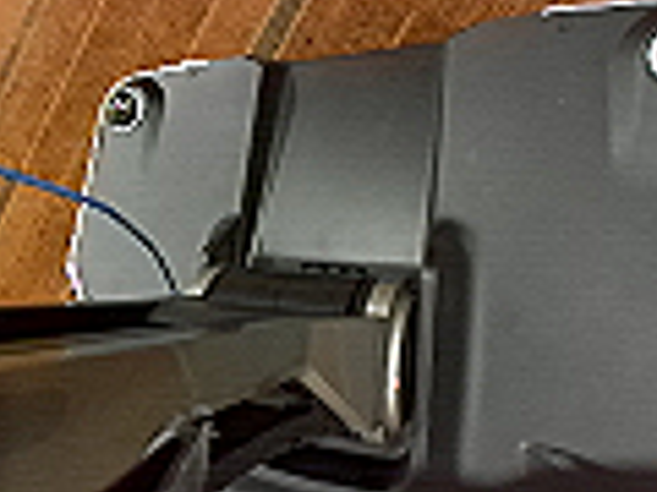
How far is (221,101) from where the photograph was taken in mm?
530

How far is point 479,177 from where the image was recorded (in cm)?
42.1

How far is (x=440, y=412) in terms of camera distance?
0.397 meters

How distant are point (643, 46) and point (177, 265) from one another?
450 mm

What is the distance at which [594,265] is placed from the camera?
0.391 metres

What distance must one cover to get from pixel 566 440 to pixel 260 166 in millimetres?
361

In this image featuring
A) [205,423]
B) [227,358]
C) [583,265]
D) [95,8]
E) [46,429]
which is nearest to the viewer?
[46,429]

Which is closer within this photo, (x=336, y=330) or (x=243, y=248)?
(x=336, y=330)

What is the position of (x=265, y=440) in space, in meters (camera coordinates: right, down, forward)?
(-0.034, 0.105, 0.265)

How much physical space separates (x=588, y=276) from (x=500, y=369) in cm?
9.6

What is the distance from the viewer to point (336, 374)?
0.292m

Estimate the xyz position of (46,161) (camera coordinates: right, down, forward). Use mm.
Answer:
(-594, -179, 997)

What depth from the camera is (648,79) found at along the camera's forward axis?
0.394 meters

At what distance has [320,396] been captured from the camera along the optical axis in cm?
29.8

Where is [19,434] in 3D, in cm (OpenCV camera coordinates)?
(-8.1, 5.0, 12.4)

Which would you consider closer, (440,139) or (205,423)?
(205,423)

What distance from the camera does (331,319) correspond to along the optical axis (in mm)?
282

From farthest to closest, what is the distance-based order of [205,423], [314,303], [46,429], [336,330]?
[314,303], [336,330], [205,423], [46,429]

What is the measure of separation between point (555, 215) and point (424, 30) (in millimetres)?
359

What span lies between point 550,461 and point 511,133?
13.38 inches

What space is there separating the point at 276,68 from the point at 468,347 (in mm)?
350

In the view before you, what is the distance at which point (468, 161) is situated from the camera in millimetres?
426

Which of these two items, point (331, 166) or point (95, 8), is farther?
point (95, 8)
